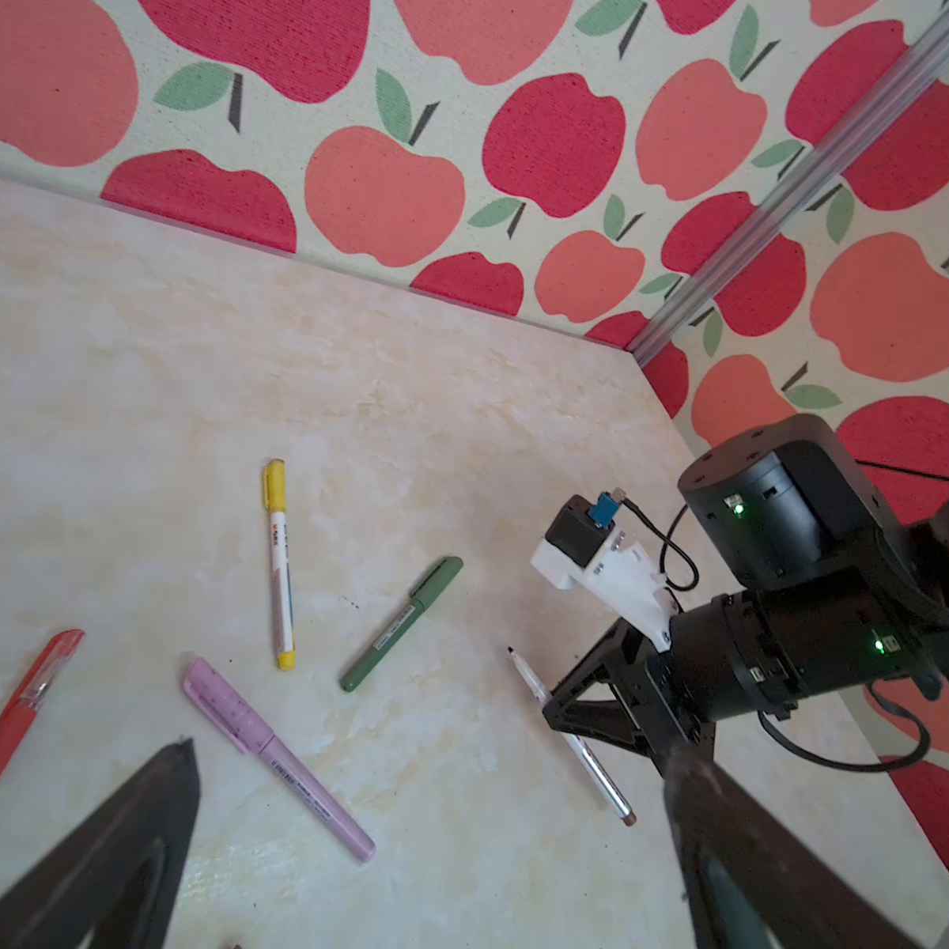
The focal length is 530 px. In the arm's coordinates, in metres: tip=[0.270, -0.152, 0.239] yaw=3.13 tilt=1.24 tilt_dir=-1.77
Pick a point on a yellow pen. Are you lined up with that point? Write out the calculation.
Yellow pen: at (275, 502)
Going straight down, the gripper lands at: (193, 896)
Offset right in the picture ≈ -0.002 m
Offset up in the picture ≈ 0.207 m
Picture right, in the arm's axes = (cos(yaw), sin(yaw)) = (cos(3.13), sin(3.13)) = (-1.000, 0.012)
Picture up, in the arm's axes = (-sin(yaw), cos(yaw)) = (-0.012, -1.000)
Move = offset right * picture right + offset up * picture up = -0.002 * (-1.000, 0.012) + 0.207 * (-0.012, -1.000) = (0.000, -0.207) m
Target = tip + move = (0.270, -0.152) + (0.000, -0.207) = (0.270, -0.359) m
Distance to move = sqrt(0.000^2 + (-0.207)^2) = 0.207 m
Lined up (within 0.02 m)? 0.207 >= 0.02, so no
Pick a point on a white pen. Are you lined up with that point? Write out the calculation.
White pen: at (538, 690)
Going straight down, the gripper lands at: (193, 896)
Offset right in the picture ≈ 0.210 m
Offset up in the picture ≈ 0.117 m
Picture right, in the arm's axes = (cos(yaw), sin(yaw)) = (cos(3.13), sin(3.13)) = (-1.000, 0.012)
Picture up, in the arm's axes = (-sin(yaw), cos(yaw)) = (-0.012, -1.000)
Move = offset right * picture right + offset up * picture up = 0.210 * (-1.000, 0.012) + 0.117 * (-0.012, -1.000) = (-0.211, -0.114) m
Target = tip + move = (0.270, -0.152) + (-0.211, -0.114) = (0.059, -0.266) m
Distance to move = sqrt((-0.211)^2 + (-0.114)^2) = 0.240 m
Lined up (within 0.02 m)? 0.240 >= 0.02, so no
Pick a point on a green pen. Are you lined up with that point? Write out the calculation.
Green pen: at (449, 565)
Going straight down, the gripper lands at: (193, 896)
Offset right in the picture ≈ 0.138 m
Offset up in the picture ≈ 0.198 m
Picture right, in the arm's axes = (cos(yaw), sin(yaw)) = (cos(3.13), sin(3.13)) = (-1.000, 0.012)
Picture up, in the arm's axes = (-sin(yaw), cos(yaw)) = (-0.012, -1.000)
Move = offset right * picture right + offset up * picture up = 0.138 * (-1.000, 0.012) + 0.198 * (-0.012, -1.000) = (-0.140, -0.196) m
Target = tip + move = (0.270, -0.152) + (-0.140, -0.196) = (0.130, -0.348) m
Distance to move = sqrt((-0.140)^2 + (-0.196)^2) = 0.241 m
Lined up (within 0.02 m)? 0.241 >= 0.02, so no
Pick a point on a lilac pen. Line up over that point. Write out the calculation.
Lilac pen: at (212, 693)
Going straight down, the gripper lands at: (193, 896)
Offset right in the picture ≈ -0.014 m, after correcting for the viewing angle (in raw pixels, the point is right of the landing spot)
Offset up in the picture ≈ 0.081 m
Picture right, in the arm's axes = (cos(yaw), sin(yaw)) = (cos(3.13), sin(3.13)) = (-1.000, 0.012)
Picture up, in the arm's axes = (-sin(yaw), cos(yaw)) = (-0.012, -1.000)
Move = offset right * picture right + offset up * picture up = -0.014 * (-1.000, 0.012) + 0.081 * (-0.012, -1.000) = (0.013, -0.081) m
Target = tip + move = (0.270, -0.152) + (0.013, -0.081) = (0.283, -0.233) m
Distance to move = sqrt(0.013^2 + (-0.081)^2) = 0.082 m
Lined up before moving (within 0.02 m)? 0.082 >= 0.02, so no
